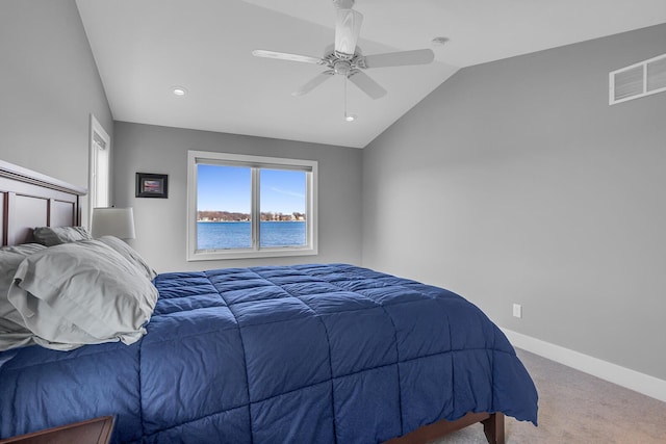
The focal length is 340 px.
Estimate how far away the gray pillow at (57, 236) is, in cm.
171.4
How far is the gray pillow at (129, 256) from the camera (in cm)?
198.6
